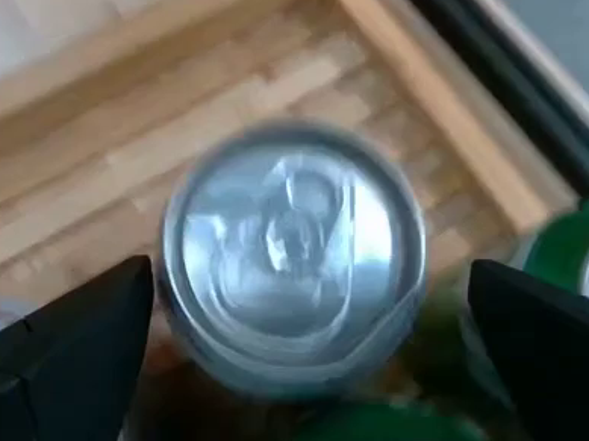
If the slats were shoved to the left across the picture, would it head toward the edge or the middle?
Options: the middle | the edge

the edge

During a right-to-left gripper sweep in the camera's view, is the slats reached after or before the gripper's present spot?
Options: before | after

after

